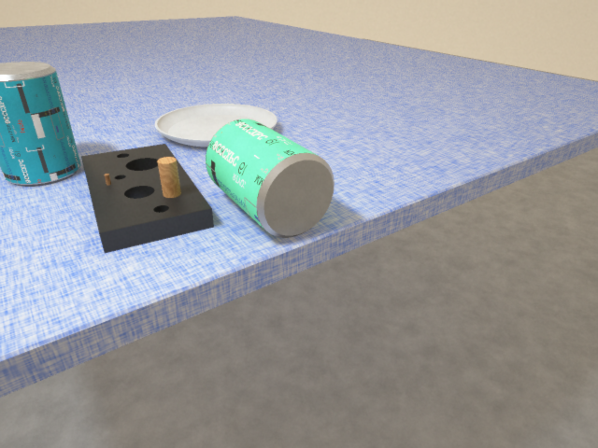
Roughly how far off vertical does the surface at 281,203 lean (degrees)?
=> 0°
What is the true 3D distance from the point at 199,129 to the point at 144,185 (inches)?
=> 8 inches
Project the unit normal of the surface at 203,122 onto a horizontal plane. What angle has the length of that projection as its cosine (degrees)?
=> 90°
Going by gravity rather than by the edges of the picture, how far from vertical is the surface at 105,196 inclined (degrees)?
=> 90°
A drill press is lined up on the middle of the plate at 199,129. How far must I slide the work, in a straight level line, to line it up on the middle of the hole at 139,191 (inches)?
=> 9 inches
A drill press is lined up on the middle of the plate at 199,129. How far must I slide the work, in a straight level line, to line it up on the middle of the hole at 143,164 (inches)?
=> 7 inches
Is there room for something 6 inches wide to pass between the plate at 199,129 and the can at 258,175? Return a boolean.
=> false
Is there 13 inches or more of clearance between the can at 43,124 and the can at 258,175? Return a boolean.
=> false
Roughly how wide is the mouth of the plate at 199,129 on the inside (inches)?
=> 6 inches
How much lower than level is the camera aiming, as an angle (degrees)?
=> 31°
